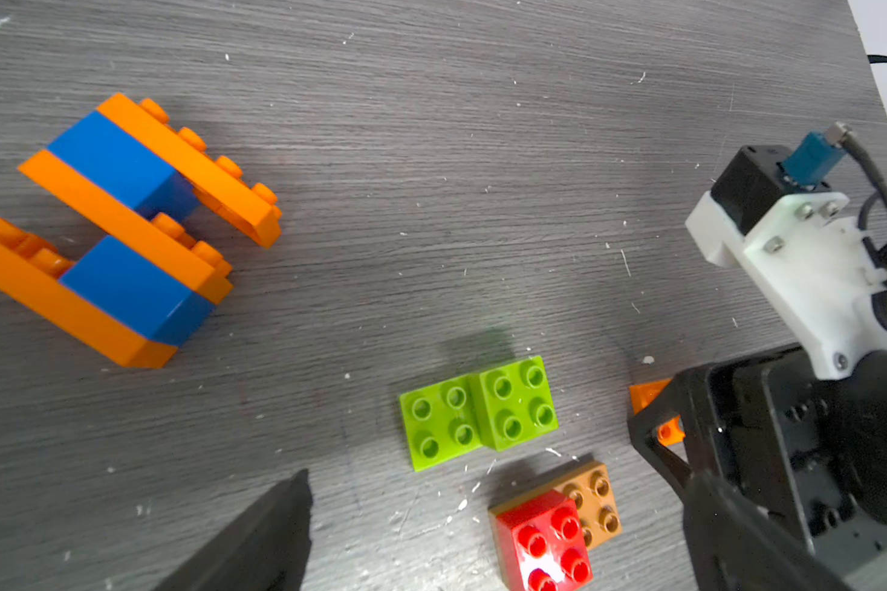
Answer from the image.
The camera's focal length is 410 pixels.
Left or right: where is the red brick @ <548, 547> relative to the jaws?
right
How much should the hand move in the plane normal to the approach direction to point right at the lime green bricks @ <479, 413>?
left 4 millimetres, down 46 millimetres
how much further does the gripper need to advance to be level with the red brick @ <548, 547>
41 millimetres
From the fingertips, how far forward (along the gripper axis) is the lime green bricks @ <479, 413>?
74 millimetres
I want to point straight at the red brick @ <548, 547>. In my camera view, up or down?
down
